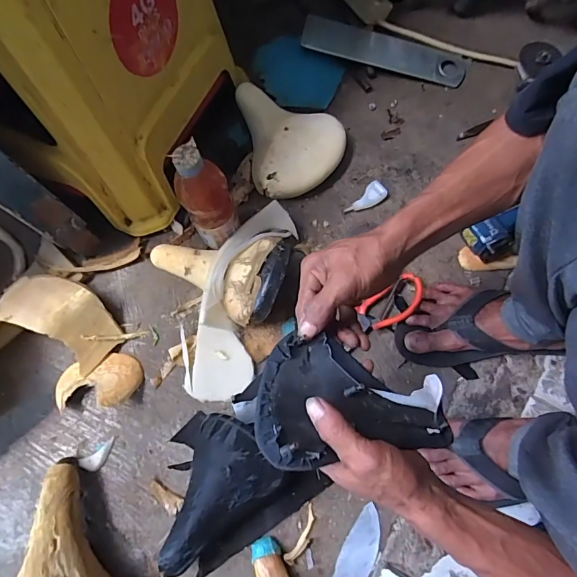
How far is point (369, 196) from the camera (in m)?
0.69
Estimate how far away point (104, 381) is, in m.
0.58
